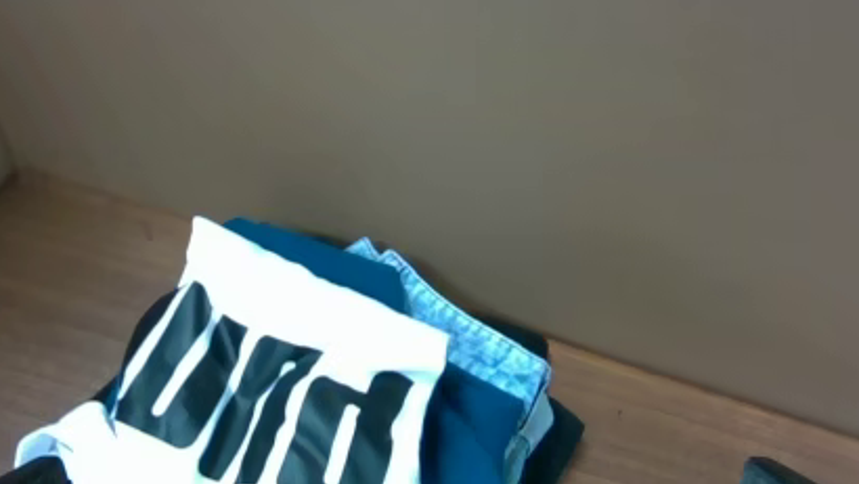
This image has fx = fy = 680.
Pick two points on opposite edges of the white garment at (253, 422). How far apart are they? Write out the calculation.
Actual size ≈ 18.8 cm
Opposite edges: (59, 422), (422, 422)
Apparent size = 422 − 59 = 363 px
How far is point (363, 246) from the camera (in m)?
0.51
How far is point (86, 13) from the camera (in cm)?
45.1
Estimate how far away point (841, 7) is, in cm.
30.6
